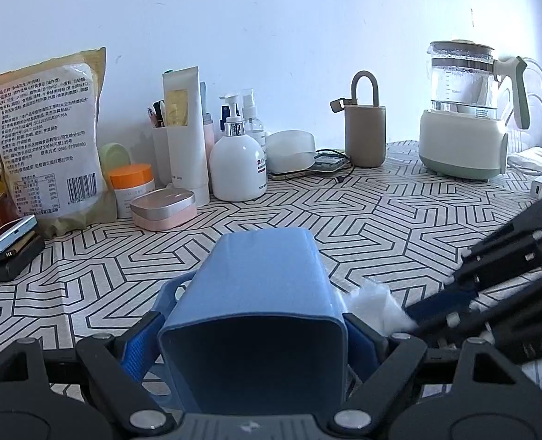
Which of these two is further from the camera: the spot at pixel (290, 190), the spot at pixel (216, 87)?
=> the spot at pixel (216, 87)
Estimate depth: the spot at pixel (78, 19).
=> 41.9 centimetres
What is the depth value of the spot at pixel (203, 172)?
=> 44.1 centimetres
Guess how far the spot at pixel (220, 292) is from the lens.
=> 13.0 centimetres
